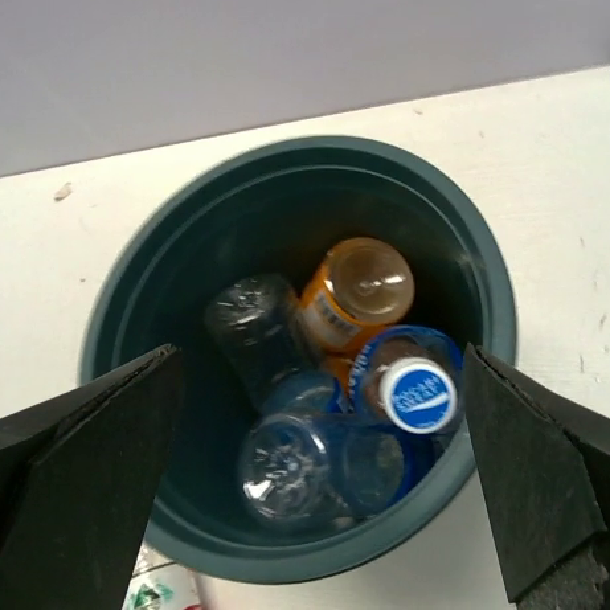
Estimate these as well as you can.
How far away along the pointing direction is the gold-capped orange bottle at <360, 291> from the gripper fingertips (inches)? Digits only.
5.3

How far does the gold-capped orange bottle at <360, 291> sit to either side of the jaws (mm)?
right 16

